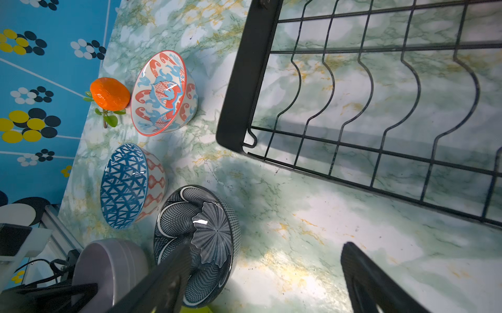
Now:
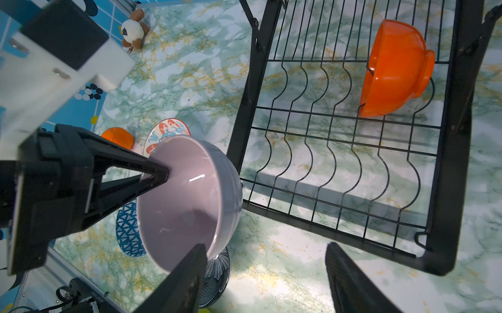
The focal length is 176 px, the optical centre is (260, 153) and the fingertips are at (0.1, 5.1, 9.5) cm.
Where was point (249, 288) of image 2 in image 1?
[264, 284]
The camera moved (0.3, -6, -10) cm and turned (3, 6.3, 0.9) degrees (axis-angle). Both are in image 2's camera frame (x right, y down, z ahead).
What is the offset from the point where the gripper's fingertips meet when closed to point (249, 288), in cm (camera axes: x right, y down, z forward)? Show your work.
Match in image 1: (264, 284)
Lens distortion: small, but non-square pixels can throw off triangulation
Depth by eye ≈ 29.4 cm
Right of the camera ≈ -1.9 cm
Down from the camera ≈ 21.3 cm
From the fingertips = (right, down, depth) − fingertips = (-1.9, 21.3, 29.4) − (0.1, 5.1, 9.5) = (-2.0, 16.2, 19.9) cm
Between the fingers? no
